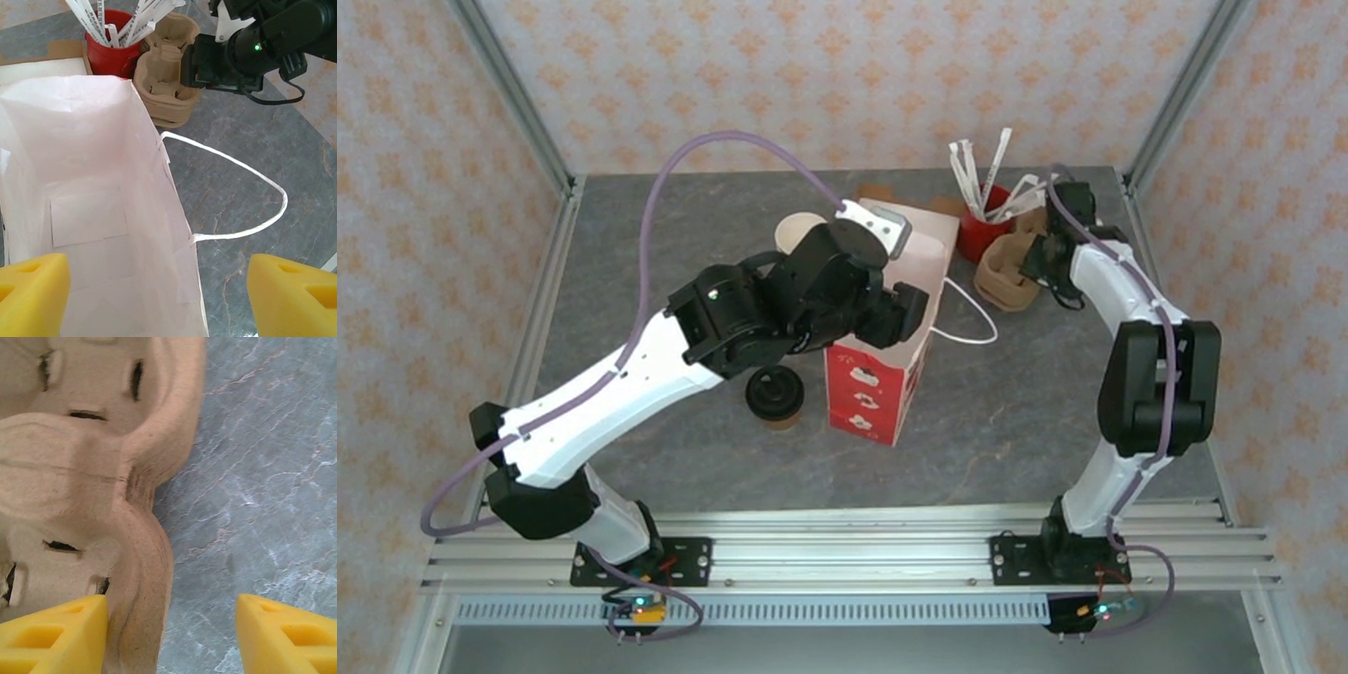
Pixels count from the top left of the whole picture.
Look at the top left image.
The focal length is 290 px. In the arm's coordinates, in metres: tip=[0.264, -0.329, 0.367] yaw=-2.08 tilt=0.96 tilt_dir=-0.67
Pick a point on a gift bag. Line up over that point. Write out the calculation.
Gift bag: pixel (91, 173)
Spot straight below the gripper: (104, 303)
Offset right in the image ≈ -0.033 m
Offset up in the image ≈ 0.158 m
Image right, in the arm's axes = (cos(yaw), sin(yaw)) = (cos(-2.08), sin(-2.08)) = (-0.487, -0.873)
Image up, in the arm's axes = (-sin(yaw), cos(yaw)) = (0.873, -0.487)
Move = offset right × image right + offset up × image up = -0.033 × (-0.487, -0.873) + 0.158 × (0.873, -0.487) = (0.154, -0.048) m
Goal = tip + move = (0.264, -0.329) + (0.154, -0.048) = (0.418, -0.377) m
Distance to move = √(0.154² + (-0.048)²) = 0.161 m
Lined up to begin with (within 0.02 m)? 0.161 ≥ 0.02, so no
